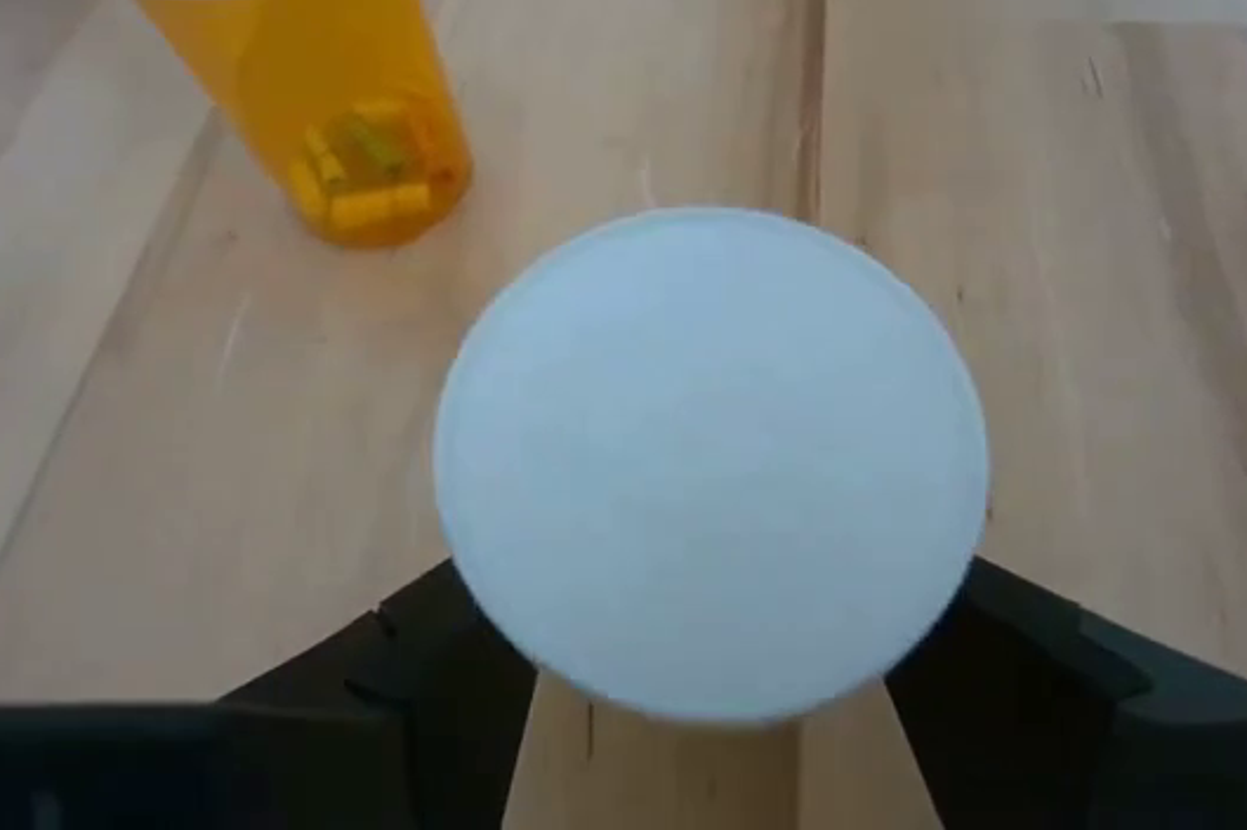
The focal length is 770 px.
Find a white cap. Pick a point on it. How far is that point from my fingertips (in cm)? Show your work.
Where the fingertips would meet: pixel (712, 540), depth ≈ 10.9 cm
White cap: pixel (602, 668), depth ≈ 5.6 cm
Ahead = object depth - fingertip depth = 5.6 - 10.9 = -5.3 cm
Right of the fingertips ≈ -1.3 cm
Down from the fingertips ≈ 0.0 cm
Straight-line distance = sqrt(ahead^2 + right^2 + down^2) = sqrt((-5.3)^2 + (-1.3)^2 + 0.0^2) = 5.5 cm
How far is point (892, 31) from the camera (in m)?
0.17
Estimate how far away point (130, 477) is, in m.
0.14
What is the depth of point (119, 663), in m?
0.12
